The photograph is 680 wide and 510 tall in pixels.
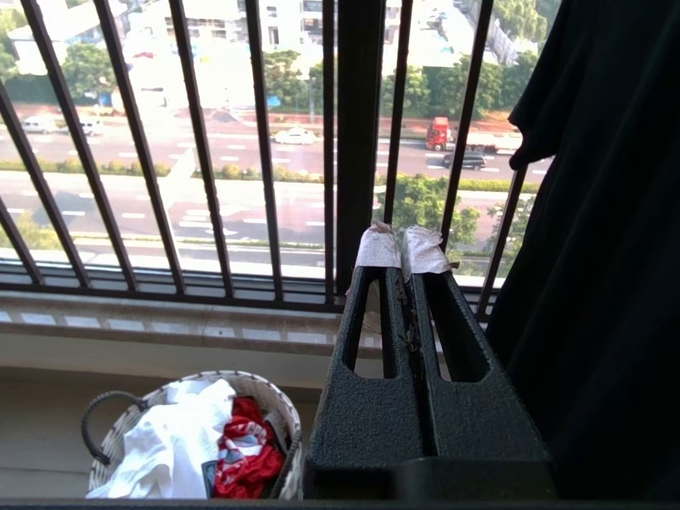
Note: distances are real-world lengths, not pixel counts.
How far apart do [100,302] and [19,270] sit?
24.2 cm

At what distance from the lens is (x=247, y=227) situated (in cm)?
115.2

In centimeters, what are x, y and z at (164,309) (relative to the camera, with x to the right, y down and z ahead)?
(-47.3, 14.7, 126.6)

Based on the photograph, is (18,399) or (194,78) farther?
(18,399)

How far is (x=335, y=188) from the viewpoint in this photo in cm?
104.9

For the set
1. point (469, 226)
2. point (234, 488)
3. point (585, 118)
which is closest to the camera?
point (585, 118)

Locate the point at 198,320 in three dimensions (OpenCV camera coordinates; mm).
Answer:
(-373, 174, 1237)

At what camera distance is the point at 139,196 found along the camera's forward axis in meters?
1.120

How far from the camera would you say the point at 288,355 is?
125.5 cm

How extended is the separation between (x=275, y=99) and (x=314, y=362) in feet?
2.291

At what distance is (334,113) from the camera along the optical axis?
3.068 feet

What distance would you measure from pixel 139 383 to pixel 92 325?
10.08 inches

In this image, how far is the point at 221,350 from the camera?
127.4 cm

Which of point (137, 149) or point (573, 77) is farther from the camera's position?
point (137, 149)

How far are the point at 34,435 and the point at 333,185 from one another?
108.1 centimetres

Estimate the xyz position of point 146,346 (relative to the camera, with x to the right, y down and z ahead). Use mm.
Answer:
(-540, 256, 1312)

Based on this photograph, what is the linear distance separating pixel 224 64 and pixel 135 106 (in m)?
0.201

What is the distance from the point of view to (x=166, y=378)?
1.407 metres

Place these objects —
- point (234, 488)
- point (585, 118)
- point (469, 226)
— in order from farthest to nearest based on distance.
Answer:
1. point (469, 226)
2. point (234, 488)
3. point (585, 118)

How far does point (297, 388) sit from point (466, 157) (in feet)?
2.627

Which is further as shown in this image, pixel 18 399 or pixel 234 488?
pixel 18 399

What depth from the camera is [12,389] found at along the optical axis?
4.572 feet

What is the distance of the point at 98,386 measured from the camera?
139.2cm
